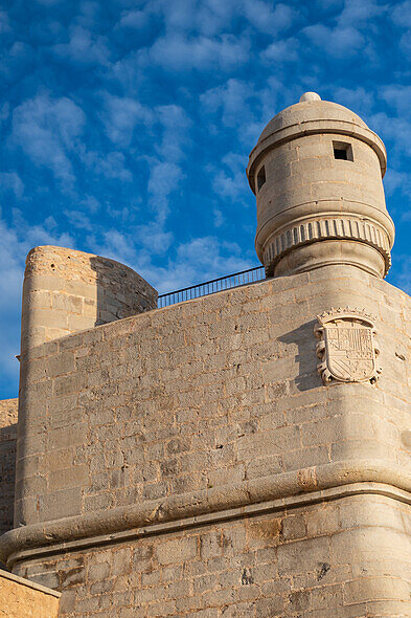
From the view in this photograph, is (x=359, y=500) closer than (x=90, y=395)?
Yes

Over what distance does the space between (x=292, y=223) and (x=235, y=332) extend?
55.9 inches

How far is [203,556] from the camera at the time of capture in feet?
31.9

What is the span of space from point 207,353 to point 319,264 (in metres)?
1.48

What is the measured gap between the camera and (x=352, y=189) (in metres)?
11.5

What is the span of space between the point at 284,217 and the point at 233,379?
6.55 ft

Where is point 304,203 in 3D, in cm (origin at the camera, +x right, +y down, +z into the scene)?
(105, -111, 1135)

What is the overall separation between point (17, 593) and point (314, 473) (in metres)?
2.96

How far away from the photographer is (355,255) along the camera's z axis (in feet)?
36.2

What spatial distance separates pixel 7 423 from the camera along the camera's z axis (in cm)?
1598

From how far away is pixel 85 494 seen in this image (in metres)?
10.6

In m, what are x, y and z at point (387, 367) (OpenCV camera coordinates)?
(1.74, 0.56, 10.22)

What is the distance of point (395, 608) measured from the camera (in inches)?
339

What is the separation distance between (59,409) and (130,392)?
0.92 m

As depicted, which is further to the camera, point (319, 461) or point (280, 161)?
point (280, 161)

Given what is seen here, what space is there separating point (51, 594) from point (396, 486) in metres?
3.48

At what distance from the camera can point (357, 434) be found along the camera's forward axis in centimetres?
954

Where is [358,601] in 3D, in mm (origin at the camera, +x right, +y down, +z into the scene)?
(1258, 2408, 8706)

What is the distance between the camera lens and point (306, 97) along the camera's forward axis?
491 inches

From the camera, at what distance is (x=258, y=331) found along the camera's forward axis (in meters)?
10.6
